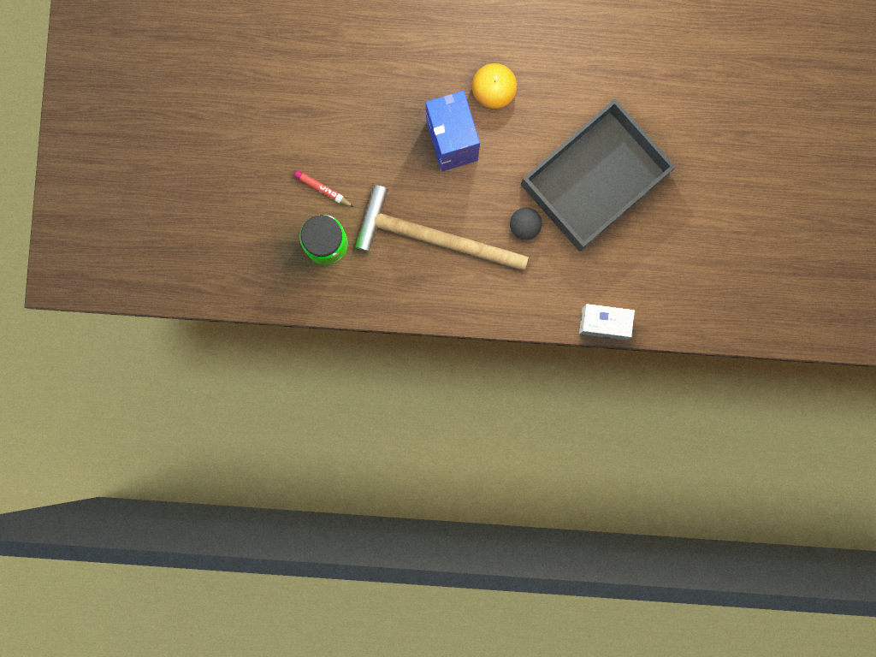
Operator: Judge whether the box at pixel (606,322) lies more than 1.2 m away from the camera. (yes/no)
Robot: yes
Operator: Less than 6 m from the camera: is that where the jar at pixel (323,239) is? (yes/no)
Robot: yes
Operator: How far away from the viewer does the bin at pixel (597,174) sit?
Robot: 2.69 m from the camera.
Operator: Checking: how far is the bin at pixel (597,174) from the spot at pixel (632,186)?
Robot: Somewhere around 0.06 m.
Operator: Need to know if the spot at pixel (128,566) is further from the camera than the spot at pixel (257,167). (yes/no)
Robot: yes
